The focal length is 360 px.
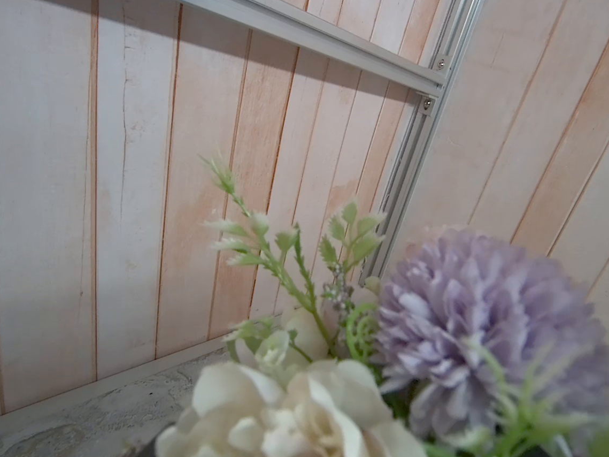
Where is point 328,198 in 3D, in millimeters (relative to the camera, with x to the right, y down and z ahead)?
(40, -45, 574)

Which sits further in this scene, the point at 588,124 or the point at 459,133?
the point at 459,133

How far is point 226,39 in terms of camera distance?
0.374 metres

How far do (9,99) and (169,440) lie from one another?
1.028 feet

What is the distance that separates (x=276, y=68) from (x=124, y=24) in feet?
0.525

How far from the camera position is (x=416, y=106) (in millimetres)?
622

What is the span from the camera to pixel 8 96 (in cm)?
28.9

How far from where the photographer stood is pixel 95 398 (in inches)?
15.18

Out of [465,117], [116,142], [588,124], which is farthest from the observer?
[465,117]

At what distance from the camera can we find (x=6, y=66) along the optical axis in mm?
282

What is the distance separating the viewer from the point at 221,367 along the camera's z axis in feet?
0.283

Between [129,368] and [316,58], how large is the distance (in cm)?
42.1

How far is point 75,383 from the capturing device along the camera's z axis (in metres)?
0.413

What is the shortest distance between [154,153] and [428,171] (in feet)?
1.515

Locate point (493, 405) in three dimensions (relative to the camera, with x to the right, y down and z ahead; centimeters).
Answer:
(4.3, 3.7, 7.6)

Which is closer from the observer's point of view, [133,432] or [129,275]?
[133,432]

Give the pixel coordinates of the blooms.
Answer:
(295, 450)

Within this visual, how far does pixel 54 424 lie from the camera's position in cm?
35.4
